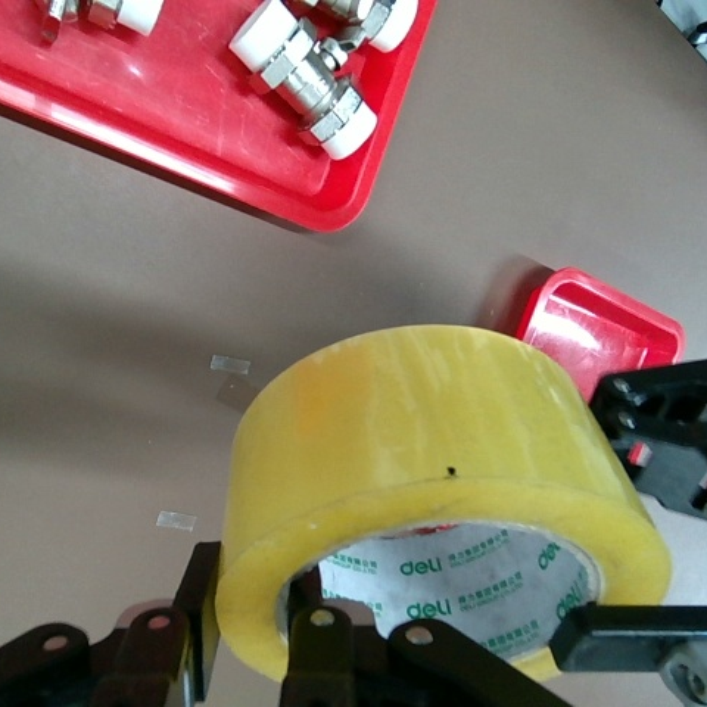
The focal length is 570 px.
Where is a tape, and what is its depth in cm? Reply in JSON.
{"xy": [432, 464], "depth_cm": 10.9}
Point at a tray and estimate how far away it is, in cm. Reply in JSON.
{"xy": [167, 99], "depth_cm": 36.4}
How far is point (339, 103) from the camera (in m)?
0.376
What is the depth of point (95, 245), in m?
0.370
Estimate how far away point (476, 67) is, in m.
0.462
